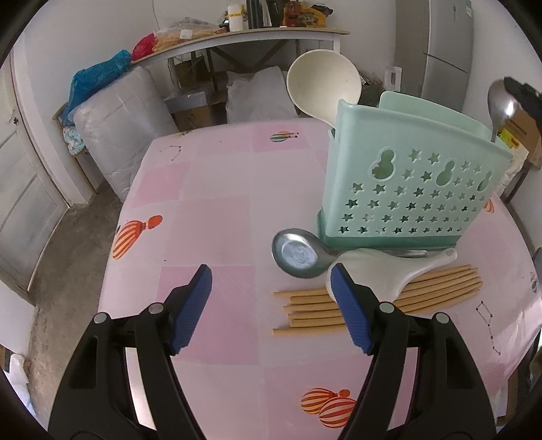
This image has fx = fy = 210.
In terms of distance from the camera, does the spot at pixel (119, 130) exceed the spot at pixel (420, 173)? Answer yes or no.
Answer:
yes
Out of the spot at pixel (104, 250) and the spot at pixel (132, 78), which one is the farther away? Tell me briefly.
Answer:
The spot at pixel (104, 250) is the more distant one.
How much is the distance from the spot at pixel (104, 250) to the spot at pixel (119, 130)? Answer in centimetres. Tell me briefly.
Answer:
59.6 centimetres
